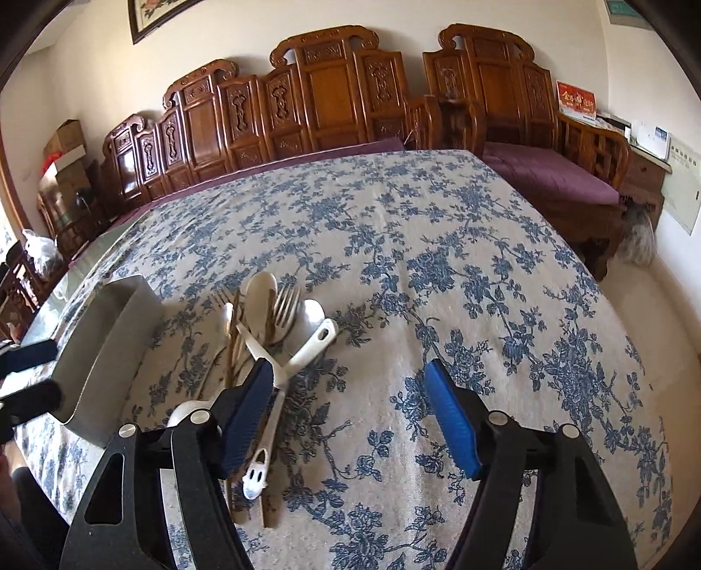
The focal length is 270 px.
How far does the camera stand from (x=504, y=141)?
0.983m

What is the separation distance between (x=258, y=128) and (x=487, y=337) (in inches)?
53.67

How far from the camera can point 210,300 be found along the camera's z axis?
0.287m

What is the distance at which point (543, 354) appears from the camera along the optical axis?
17.1 centimetres

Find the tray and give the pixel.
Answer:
(110, 351)

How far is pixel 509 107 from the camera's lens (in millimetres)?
888

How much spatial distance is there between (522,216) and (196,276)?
467 millimetres

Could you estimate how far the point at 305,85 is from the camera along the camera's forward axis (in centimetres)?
97.2

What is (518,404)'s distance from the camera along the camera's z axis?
150 millimetres

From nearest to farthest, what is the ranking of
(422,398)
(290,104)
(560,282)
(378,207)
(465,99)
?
(422,398)
(560,282)
(378,207)
(465,99)
(290,104)

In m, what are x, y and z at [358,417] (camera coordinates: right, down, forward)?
(0.006, 0.082, 0.170)

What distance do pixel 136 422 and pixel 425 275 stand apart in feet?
1.061

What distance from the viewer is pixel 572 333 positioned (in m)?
0.176

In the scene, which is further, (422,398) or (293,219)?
(293,219)

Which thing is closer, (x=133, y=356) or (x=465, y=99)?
(x=133, y=356)

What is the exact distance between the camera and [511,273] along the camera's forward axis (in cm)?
24.1

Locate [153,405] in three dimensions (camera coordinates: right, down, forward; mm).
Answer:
(-185, 104, 190)

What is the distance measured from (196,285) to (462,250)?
0.330 m
